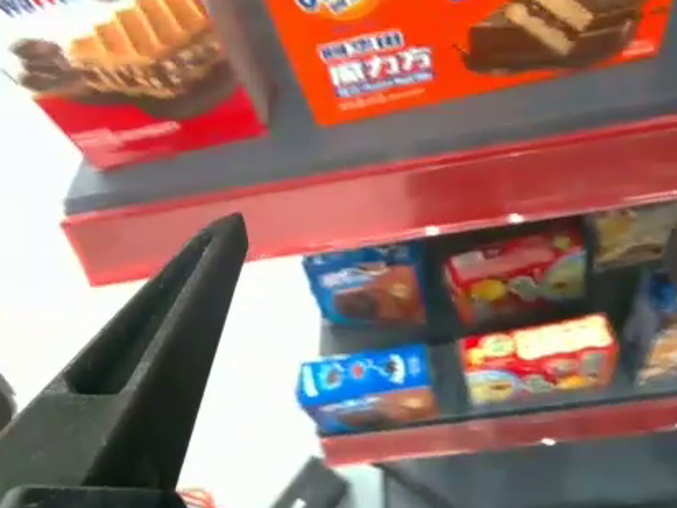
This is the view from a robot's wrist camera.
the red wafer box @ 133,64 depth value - 25 cm
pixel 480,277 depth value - 58 cm
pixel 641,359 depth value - 52 cm
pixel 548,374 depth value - 54 cm
